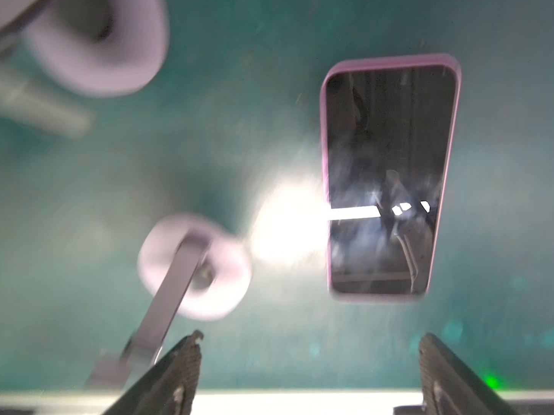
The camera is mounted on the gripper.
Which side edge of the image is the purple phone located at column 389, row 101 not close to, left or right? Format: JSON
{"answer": "left"}
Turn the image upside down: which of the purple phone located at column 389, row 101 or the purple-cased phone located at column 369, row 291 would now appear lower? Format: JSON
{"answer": "the purple phone"}
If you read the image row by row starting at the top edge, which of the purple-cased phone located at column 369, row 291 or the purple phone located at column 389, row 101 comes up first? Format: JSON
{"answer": "the purple phone"}
